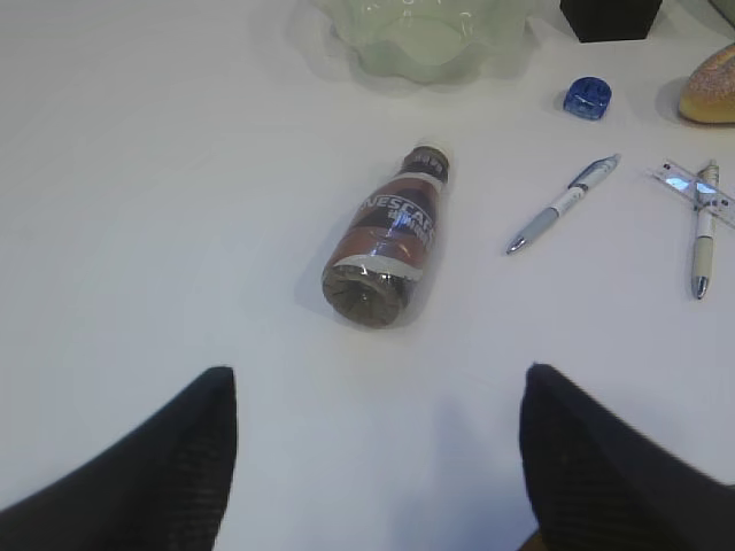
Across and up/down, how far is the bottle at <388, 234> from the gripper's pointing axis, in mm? 9 mm to the right and 39 mm down
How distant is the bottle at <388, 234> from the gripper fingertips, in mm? 232 mm
